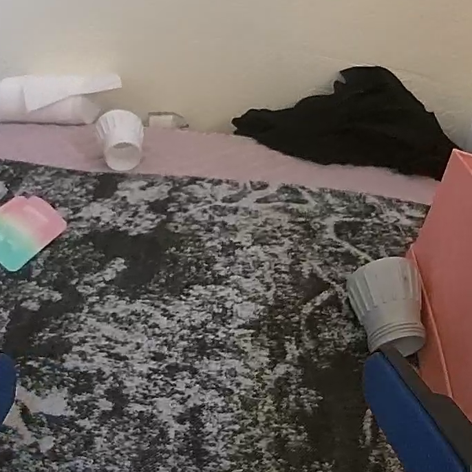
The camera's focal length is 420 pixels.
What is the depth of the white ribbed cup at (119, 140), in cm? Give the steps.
True size ≈ 5.0 cm
Endpoints: (100, 140), (143, 140)
Apparent size = 143 - 100 = 43 px
Depth = focal length * true size / apparent size = 420 * 5.0 / 43 = 48.8 cm
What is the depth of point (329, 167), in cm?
51.1
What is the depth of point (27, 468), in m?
0.193
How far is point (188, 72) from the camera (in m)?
0.631
